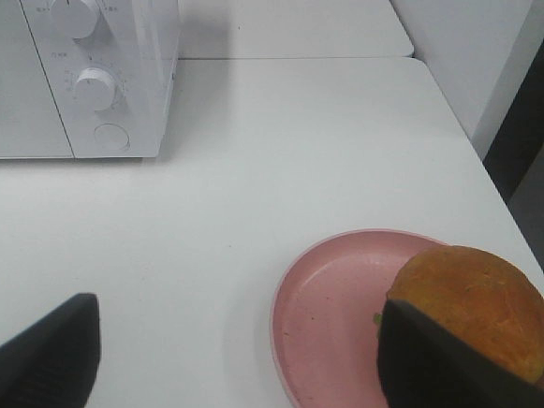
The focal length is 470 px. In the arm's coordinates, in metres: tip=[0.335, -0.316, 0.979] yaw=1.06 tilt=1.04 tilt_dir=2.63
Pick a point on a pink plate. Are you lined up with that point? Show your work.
Pink plate: pixel (329, 327)
Going straight down, the gripper lands: below the picture
Gap right in the picture ≈ 0.077 m
Gap up in the picture ≈ 0.113 m
Picture right, in the arm's axes = (cos(yaw), sin(yaw)) = (cos(1.06), sin(1.06)) = (0.489, 0.872)
Picture up, in the arm's axes = (-sin(yaw), cos(yaw)) = (-0.872, 0.489)
Move = gap right * picture right + gap up * picture up = 0.077 * (0.489, 0.872) + 0.113 * (-0.872, 0.489) = (-0.061, 0.122) m
Target = tip + move = (0.335, -0.316) + (-0.061, 0.122) = (0.274, -0.194) m
Distance to move = sqrt((-0.061)^2 + 0.122^2) = 0.136 m
Lined up (within 0.02 m)? 0.136 >= 0.02, so no
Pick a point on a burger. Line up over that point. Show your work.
Burger: pixel (474, 299)
Going straight down, the gripper lands: below the picture
Gap right in the picture ≈ 0.142 m
Gap up in the picture ≈ 0.082 m
Picture right, in the arm's axes = (cos(yaw), sin(yaw)) = (cos(1.06), sin(1.06)) = (0.489, 0.872)
Picture up, in the arm's axes = (-sin(yaw), cos(yaw)) = (-0.872, 0.489)
Move = gap right * picture right + gap up * picture up = 0.142 * (0.489, 0.872) + 0.082 * (-0.872, 0.489) = (-0.002, 0.164) m
Target = tip + move = (0.335, -0.316) + (-0.002, 0.164) = (0.333, -0.152) m
Distance to move = sqrt((-0.002)^2 + 0.164^2) = 0.164 m
Lined up already (within 0.02 m)? 0.164 >= 0.02, so no
